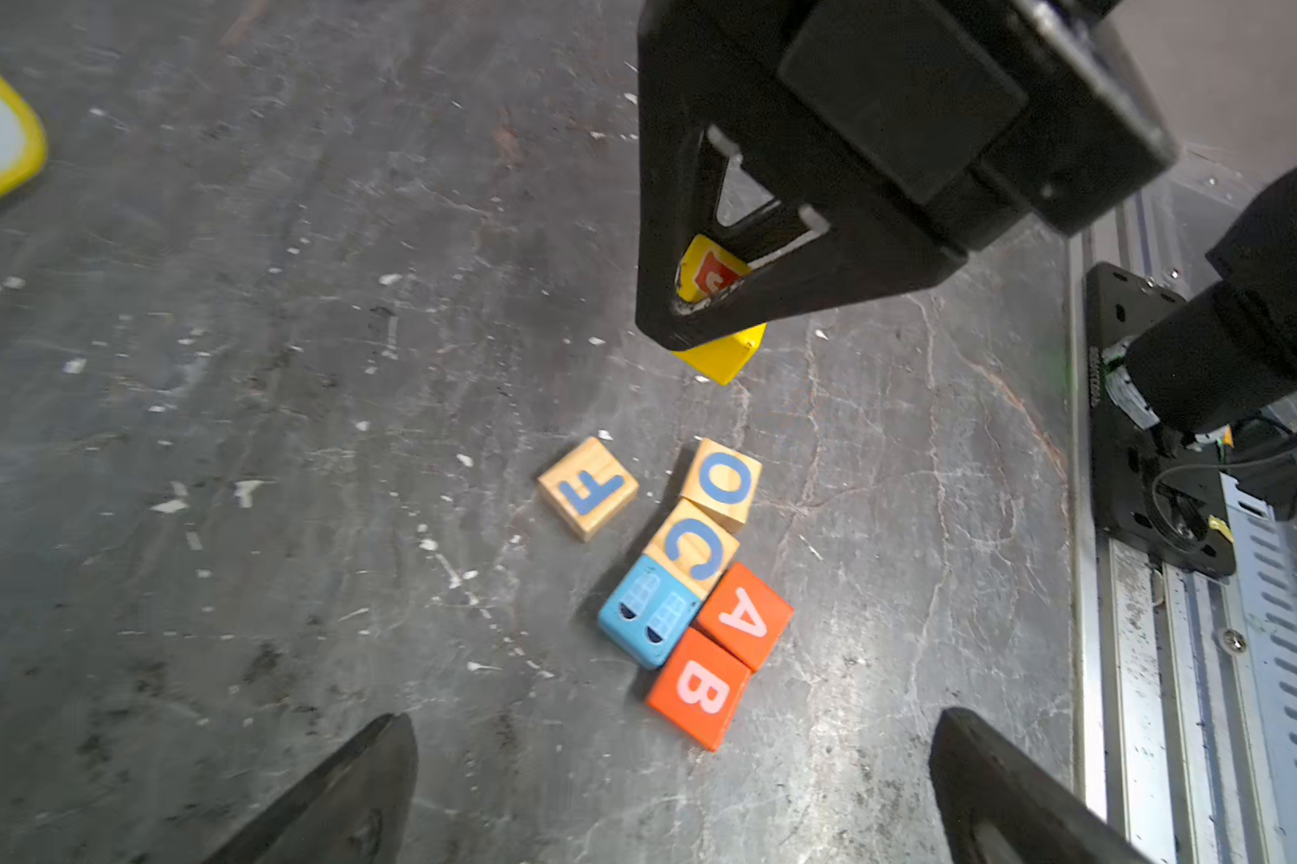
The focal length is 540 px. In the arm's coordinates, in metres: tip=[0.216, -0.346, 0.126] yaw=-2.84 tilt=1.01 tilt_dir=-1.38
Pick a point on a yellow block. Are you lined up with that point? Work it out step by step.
Yellow block: at (709, 267)
Going straight down, the gripper lands at: (622, 767)
Error right in the picture ≈ 0.009 m
Error up in the picture ≈ 0.111 m
Picture right, in the arm's axes = (cos(yaw), sin(yaw)) = (cos(-2.84), sin(-2.84)) = (-0.955, -0.297)
Picture up, in the arm's axes = (-sin(yaw), cos(yaw)) = (0.297, -0.955)
Move = error right * picture right + error up * picture up = 0.009 * (-0.955, -0.297) + 0.111 * (0.297, -0.955) = (0.024, -0.109) m
Goal = tip + move = (0.216, -0.346) + (0.024, -0.109) = (0.240, -0.455) m
Length of the move = sqrt(0.024^2 + (-0.109)^2) = 0.112 m
Lined up (within 0.02 m)? 0.112 >= 0.02, so no
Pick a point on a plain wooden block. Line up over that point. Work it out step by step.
Plain wooden block: at (719, 487)
Going straight down, the gripper lands at: (622, 767)
Error right in the picture ≈ 0.037 m
Error up in the picture ≈ 0.099 m
Picture right, in the arm's axes = (cos(yaw), sin(yaw)) = (cos(-2.84), sin(-2.84)) = (-0.955, -0.297)
Picture up, in the arm's axes = (-sin(yaw), cos(yaw)) = (0.297, -0.955)
Move = error right * picture right + error up * picture up = 0.037 * (-0.955, -0.297) + 0.099 * (0.297, -0.955) = (-0.006, -0.106) m
Goal = tip + move = (0.216, -0.346) + (-0.006, -0.106) = (0.210, -0.452) m
Length of the move = sqrt((-0.006)^2 + (-0.106)^2) = 0.106 m
Already lined up (within 0.02 m)? 0.106 >= 0.02, so no
